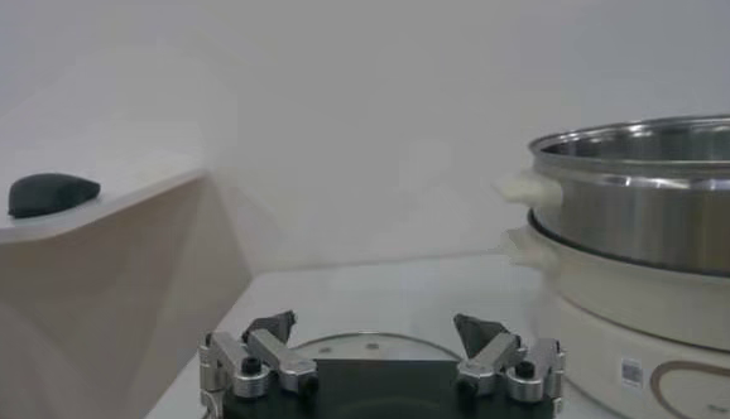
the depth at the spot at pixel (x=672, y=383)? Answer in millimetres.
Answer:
301
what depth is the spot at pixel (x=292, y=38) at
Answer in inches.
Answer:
25.5
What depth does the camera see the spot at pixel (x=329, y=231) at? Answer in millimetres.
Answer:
733
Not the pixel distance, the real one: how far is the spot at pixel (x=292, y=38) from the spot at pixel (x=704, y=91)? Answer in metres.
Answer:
0.621
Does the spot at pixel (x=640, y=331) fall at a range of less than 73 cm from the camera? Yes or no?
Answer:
Yes
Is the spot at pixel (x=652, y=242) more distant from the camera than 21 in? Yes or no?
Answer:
No
